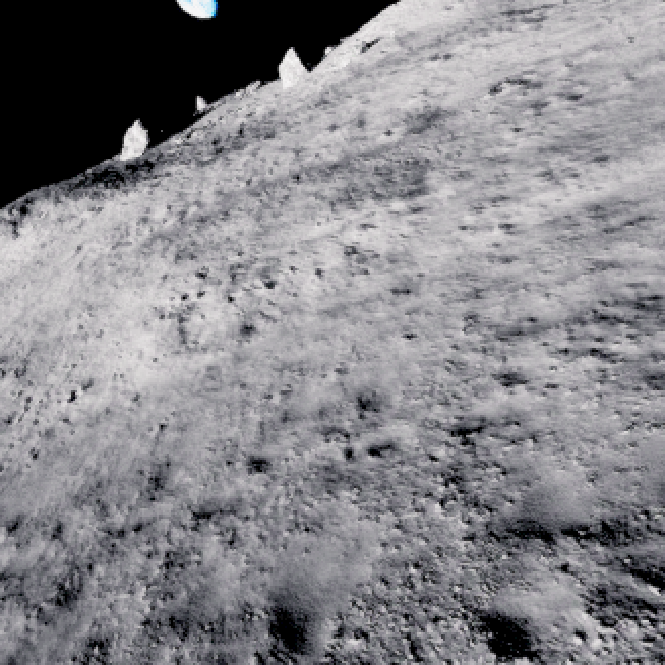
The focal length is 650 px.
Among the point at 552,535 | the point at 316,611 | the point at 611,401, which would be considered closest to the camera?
the point at 552,535

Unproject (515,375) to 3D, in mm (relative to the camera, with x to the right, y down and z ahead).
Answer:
(2429, 573, 8318)

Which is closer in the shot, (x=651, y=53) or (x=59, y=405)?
(x=651, y=53)

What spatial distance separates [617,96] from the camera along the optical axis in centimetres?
1578

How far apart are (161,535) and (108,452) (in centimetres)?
481

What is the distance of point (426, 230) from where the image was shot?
50.6ft

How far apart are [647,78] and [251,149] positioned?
2604 cm

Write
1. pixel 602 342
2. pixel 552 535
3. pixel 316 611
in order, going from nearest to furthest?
pixel 552 535 < pixel 316 611 < pixel 602 342

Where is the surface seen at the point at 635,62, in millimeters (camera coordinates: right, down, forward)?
(8091, -7139, 17095)

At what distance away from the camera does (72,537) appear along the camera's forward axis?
11.2 meters

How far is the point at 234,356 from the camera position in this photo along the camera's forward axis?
1528 cm

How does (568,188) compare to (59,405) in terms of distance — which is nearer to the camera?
(568,188)

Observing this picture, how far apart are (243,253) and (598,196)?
13.1 meters

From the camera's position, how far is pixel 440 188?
17319 millimetres

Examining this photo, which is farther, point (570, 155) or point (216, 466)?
point (570, 155)

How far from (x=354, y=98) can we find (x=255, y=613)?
32.3 m

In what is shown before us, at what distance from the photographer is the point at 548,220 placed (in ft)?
40.7

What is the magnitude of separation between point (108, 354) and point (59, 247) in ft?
82.2

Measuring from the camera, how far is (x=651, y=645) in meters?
4.00

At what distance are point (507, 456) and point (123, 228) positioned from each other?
3465 centimetres

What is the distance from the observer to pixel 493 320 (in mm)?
10028

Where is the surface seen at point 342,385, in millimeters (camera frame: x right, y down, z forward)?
(213, 913, 10903)

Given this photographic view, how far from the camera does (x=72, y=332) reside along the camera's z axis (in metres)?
25.3
